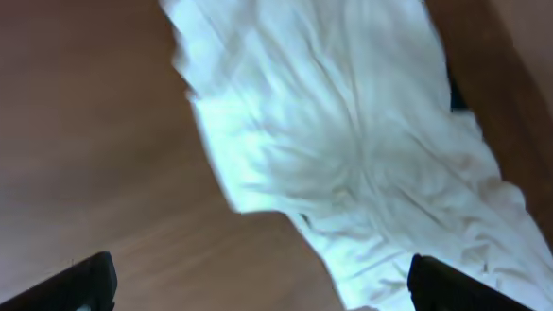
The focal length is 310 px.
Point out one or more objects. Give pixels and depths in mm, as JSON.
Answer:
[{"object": "wrinkled white T-shirt", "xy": [347, 147], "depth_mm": 223}]

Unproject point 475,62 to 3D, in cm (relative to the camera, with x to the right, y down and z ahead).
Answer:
(16.8, -7.8, 26.1)

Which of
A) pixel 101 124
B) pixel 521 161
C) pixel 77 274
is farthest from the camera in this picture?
pixel 521 161

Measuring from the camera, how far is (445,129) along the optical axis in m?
0.248

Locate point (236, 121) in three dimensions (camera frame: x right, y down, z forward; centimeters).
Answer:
(-2.6, -2.2, 20.1)

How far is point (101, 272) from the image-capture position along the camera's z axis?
0.279 feet

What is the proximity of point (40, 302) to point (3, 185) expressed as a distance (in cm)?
14.6

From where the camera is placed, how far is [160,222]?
0.607ft

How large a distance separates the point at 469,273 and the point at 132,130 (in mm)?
267

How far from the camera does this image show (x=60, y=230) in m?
0.171

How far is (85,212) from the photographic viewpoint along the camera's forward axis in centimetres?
17.5

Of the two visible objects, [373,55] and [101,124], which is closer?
[101,124]

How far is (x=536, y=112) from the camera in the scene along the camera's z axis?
0.881 ft

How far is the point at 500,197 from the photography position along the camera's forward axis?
0.254m

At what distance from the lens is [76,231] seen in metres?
0.173

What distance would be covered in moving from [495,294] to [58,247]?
0.201 meters

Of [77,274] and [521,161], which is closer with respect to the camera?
[77,274]
